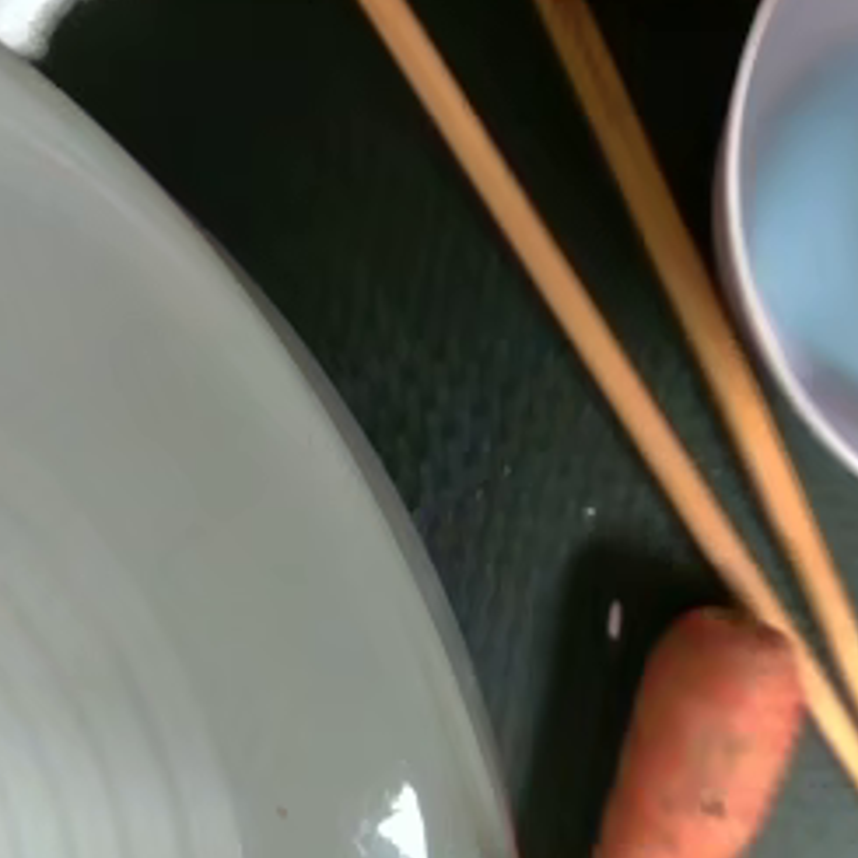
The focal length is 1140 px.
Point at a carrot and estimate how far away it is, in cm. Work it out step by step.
Location: (723, 698)
Edges: (617, 777), (760, 825)
Span in pixels = sqrt((760 - 617)^2 + (825 - 777)^2) = 151 px
Real span ≈ 2.8 cm
Depth = focal length * real span / span in pixels = 1140 * 2.8 / 151 = 21.1 cm
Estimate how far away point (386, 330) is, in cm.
21.8
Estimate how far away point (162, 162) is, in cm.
20.7
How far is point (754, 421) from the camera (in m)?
0.226
